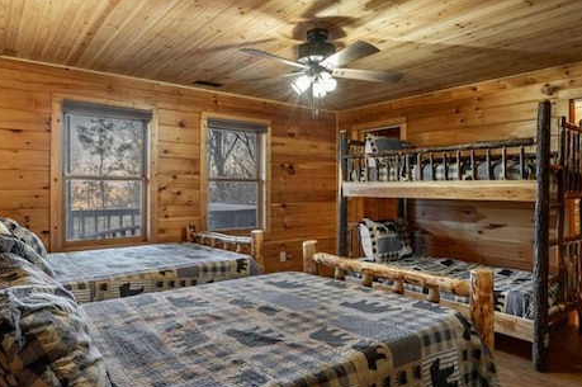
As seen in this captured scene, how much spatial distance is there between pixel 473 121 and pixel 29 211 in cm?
446

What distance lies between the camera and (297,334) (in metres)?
1.61

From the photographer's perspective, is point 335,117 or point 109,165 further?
point 335,117

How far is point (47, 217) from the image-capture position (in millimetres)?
3845

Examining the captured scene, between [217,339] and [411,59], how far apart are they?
2857 millimetres

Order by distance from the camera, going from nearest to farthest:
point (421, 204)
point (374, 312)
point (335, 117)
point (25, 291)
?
1. point (25, 291)
2. point (374, 312)
3. point (421, 204)
4. point (335, 117)

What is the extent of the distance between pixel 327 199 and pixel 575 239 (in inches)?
122

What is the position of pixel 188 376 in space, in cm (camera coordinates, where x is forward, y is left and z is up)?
(129, 32, -57)

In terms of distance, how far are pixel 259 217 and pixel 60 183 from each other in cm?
221

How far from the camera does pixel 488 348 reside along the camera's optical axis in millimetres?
1781

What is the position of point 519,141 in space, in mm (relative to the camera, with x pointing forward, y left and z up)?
(2850, -1689, 384)

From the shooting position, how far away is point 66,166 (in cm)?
404

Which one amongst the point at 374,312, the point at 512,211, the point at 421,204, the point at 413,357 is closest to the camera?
the point at 413,357

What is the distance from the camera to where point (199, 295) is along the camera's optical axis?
224 cm

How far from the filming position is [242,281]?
2.57m

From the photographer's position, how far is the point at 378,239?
4.21 meters

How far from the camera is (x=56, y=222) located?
3867 millimetres

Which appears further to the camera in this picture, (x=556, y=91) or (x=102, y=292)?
(x=556, y=91)

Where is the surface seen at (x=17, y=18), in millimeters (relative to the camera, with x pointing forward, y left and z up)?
(2812, 1836, 1181)

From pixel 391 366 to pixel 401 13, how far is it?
6.98ft

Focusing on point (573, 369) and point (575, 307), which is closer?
point (573, 369)

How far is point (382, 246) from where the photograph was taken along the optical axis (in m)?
4.20

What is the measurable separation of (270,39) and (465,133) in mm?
2493
